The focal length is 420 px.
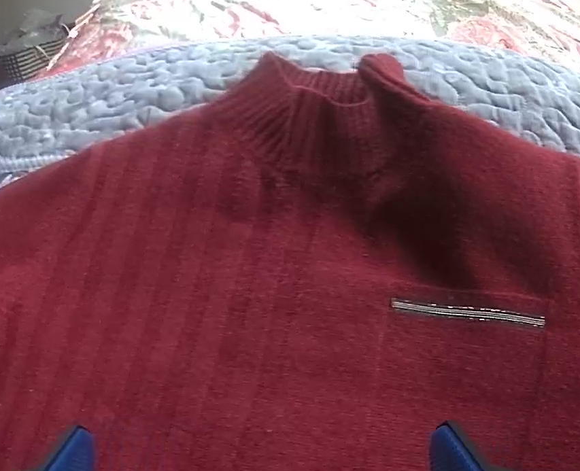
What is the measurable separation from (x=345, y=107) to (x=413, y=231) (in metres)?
0.091

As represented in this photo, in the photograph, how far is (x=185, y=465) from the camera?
0.169 meters

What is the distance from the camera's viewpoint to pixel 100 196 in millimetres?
262

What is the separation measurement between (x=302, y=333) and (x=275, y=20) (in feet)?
2.538

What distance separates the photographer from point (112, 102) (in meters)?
0.330

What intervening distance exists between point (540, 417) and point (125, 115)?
34.9cm

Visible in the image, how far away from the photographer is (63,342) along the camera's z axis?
0.211m

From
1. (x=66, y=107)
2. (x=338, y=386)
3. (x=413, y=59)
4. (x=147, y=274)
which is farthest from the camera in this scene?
(x=66, y=107)

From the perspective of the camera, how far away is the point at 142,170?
0.266 metres

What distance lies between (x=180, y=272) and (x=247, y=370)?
6.9 cm

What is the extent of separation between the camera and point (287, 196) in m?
0.238

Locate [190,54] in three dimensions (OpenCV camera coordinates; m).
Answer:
(-0.084, -0.163, 0.338)

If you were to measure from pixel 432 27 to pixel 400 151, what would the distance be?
2.307 feet

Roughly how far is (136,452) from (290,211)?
15.3 centimetres

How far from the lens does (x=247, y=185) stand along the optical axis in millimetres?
247

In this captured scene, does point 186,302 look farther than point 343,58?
No

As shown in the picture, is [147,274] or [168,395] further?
[147,274]

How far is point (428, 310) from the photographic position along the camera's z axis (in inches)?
7.76

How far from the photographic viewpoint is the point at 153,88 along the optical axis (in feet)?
1.047

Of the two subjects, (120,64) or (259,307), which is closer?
(259,307)

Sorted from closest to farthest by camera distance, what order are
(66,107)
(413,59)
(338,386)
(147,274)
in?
(338,386) → (147,274) → (413,59) → (66,107)

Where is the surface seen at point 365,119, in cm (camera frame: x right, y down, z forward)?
(4.5, -7.0, 24.1)

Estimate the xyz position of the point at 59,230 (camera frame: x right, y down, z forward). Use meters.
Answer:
(-0.157, -0.008, 0.256)
